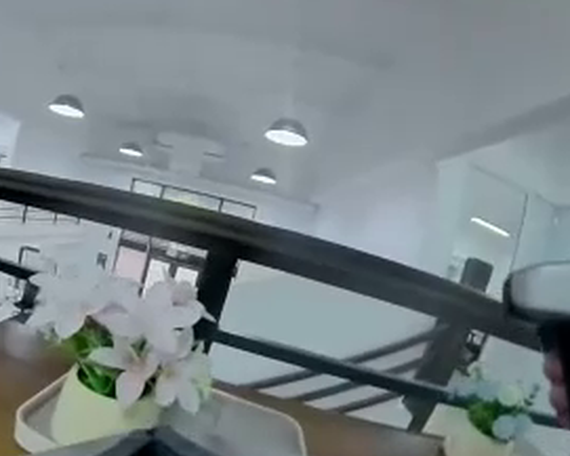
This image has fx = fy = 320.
Looking at this photo, what's the depth of the spot at pixel (x=213, y=335), in millimetres? Number only.
610
What's farther from the viewpoint: the spot at pixel (x=110, y=419) or the spot at pixel (x=299, y=404)?
spot at pixel (x=299, y=404)
Looking at this photo, what's the depth of the spot at pixel (x=141, y=307), in millimetres? Number only.
213
Tell me how far into the scene the spot at pixel (x=78, y=318) sits, measured from the camera. Report lengths in millimetres. Number only.
195
Can you estimate how far the spot at pixel (x=127, y=299) is from the spot at pixel (x=45, y=322), in millimetres? Number only.
74
